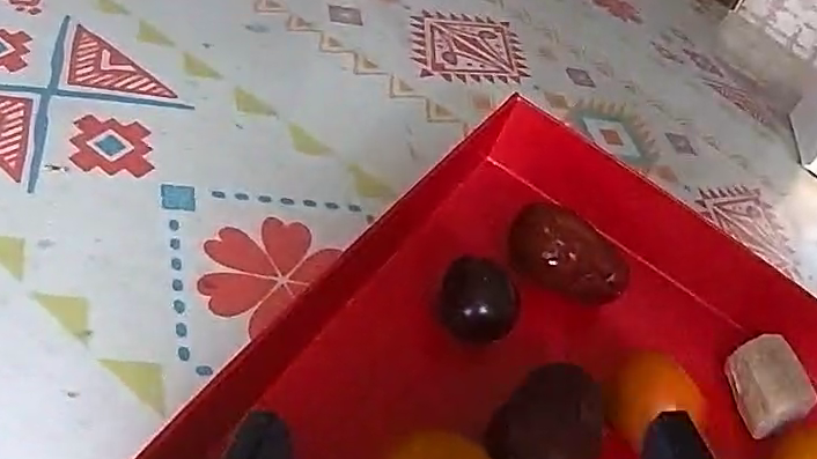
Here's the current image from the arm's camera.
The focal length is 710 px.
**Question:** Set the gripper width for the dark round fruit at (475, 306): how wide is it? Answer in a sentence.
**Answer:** To fit around the dark round fruit at (475, 306), the fingers should spread 25 millimeters.

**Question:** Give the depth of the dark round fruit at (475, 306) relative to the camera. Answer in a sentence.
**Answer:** From the viewpoint of this photo, the dark round fruit at (475, 306) is 217 millimeters away.

